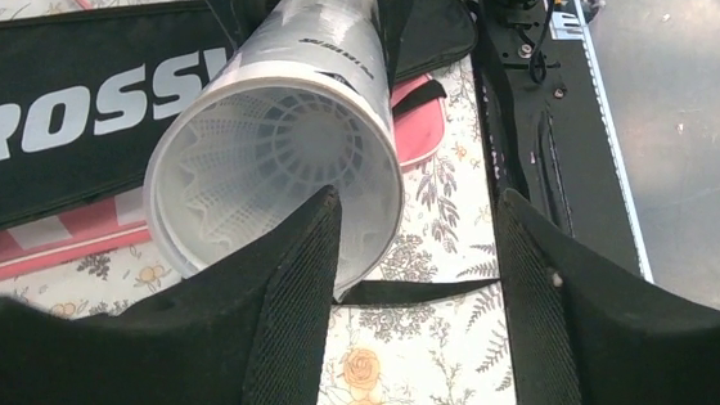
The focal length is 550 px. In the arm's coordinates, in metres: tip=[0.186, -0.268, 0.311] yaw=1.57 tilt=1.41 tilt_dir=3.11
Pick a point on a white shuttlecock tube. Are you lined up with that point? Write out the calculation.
White shuttlecock tube: pixel (280, 134)
Going straight down, the gripper lands at: (354, 360)
Gap right in the picture ≈ -0.044 m
Gap up in the picture ≈ 0.037 m
Picture right, in the arm's axes = (cos(yaw), sin(yaw)) = (cos(1.57), sin(1.57)) = (0.001, 1.000)
Picture up, in the arm's axes = (-sin(yaw), cos(yaw)) = (-1.000, 0.001)
Move = gap right × picture right + gap up × picture up = -0.044 × (0.001, 1.000) + 0.037 × (-1.000, 0.001) = (-0.037, -0.044) m
Target = tip + move = (0.186, -0.268) + (-0.037, -0.044) = (0.149, -0.312) m
Length of the move = √((-0.037)² + (-0.044)²) = 0.057 m
Lined up (within 0.02 m)? 0.057 ≥ 0.02, so no
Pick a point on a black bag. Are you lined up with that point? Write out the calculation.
Black bag: pixel (31, 103)
Going straight down, the gripper lands at: (354, 360)
Gap right in the picture ≈ -0.257 m
Gap up in the picture ≈ 0.165 m
Picture right, in the arm's axes = (cos(yaw), sin(yaw)) = (cos(1.57), sin(1.57)) = (0.001, 1.000)
Picture up, in the arm's axes = (-sin(yaw), cos(yaw)) = (-1.000, 0.001)
Move = gap right × picture right + gap up × picture up = -0.257 × (0.001, 1.000) + 0.165 × (-1.000, 0.001) = (-0.165, -0.257) m
Target = tip + move = (0.186, -0.268) + (-0.165, -0.257) = (0.021, -0.525) m
Length of the move = √((-0.165)² + (-0.257)²) = 0.305 m
Lined up (within 0.02 m)? 0.305 ≥ 0.02, so no
